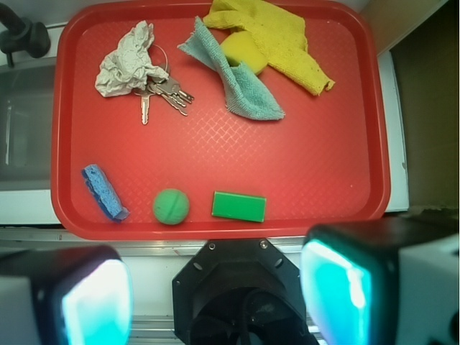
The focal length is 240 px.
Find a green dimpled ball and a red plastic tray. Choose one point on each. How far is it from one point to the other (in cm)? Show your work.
Green dimpled ball: at (171, 206), depth ≈ 25.9 cm
Red plastic tray: at (215, 230), depth ≈ 26.7 cm
Offset across the image ≈ 5.6 cm
Depth offset = 26.7 − 25.9 = 0.8 cm
Total distance = √(offset across the image² + depth offset²) = √(5.6² + 0.8²) = 5.7 cm
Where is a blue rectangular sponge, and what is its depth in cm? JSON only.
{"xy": [104, 192], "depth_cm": 26.4}
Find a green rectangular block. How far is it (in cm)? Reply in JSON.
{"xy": [238, 206], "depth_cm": 26.8}
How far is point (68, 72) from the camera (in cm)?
29.0
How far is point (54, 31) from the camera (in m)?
0.31
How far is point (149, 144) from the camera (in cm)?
28.7
